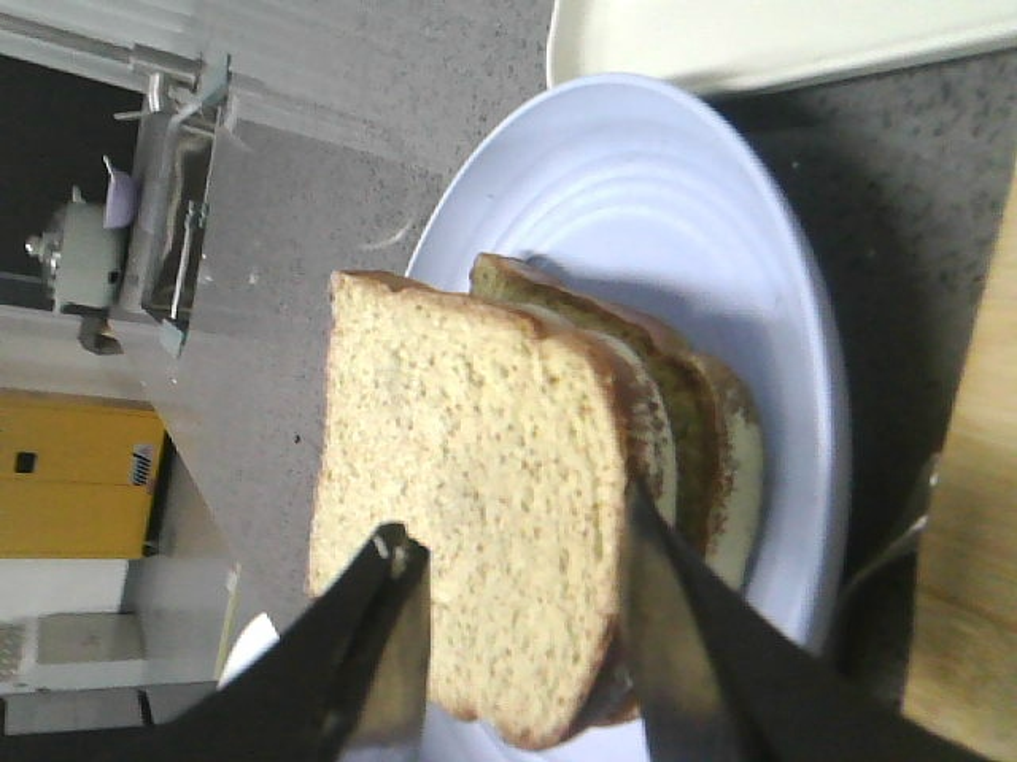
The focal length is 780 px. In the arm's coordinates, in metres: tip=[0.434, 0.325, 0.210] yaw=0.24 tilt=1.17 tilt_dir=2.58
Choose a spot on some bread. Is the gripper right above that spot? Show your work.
Bread: at (482, 419)
Spot straight below the gripper: (820, 591)
Offset right in the picture ≈ -0.058 m
Offset up in the picture ≈ 0.043 m
Picture right, in the arm's axes = (cos(yaw), sin(yaw)) = (cos(0.24), sin(0.24)) = (0.971, 0.238)
Picture up, in the arm's axes = (-sin(yaw), cos(yaw)) = (-0.238, 0.971)
Move = offset right · picture right + offset up · picture up = -0.058 · (0.971, 0.238) + 0.043 · (-0.238, 0.971) = (-0.067, 0.028) m
Target = tip + move = (0.434, 0.325) + (-0.067, 0.028) = (0.367, 0.353) m
Distance to move = √((-0.067)² + 0.028²) = 0.073 m
Lined up (within 0.02 m)? 0.073 ≥ 0.02, so no
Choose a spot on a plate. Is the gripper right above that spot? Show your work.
Plate: at (615, 178)
Spot straight below the gripper: (820, 591)
Offset right in the picture ≈ -0.051 m
Offset up in the picture ≈ 0.123 m
Picture right, in the arm's axes = (cos(yaw), sin(yaw)) = (cos(0.24), sin(0.24)) = (0.971, 0.238)
Picture up, in the arm's axes = (-sin(yaw), cos(yaw)) = (-0.238, 0.971)
Move = offset right · picture right + offset up · picture up = -0.051 · (0.971, 0.238) + 0.123 · (-0.238, 0.971) = (-0.079, 0.107) m
Target = tip + move = (0.434, 0.325) + (-0.079, 0.107) = (0.355, 0.432) m
Distance to move = √((-0.079)² + 0.107²) = 0.133 m
Lined up (within 0.02 m)? 0.133 ≥ 0.02, so no
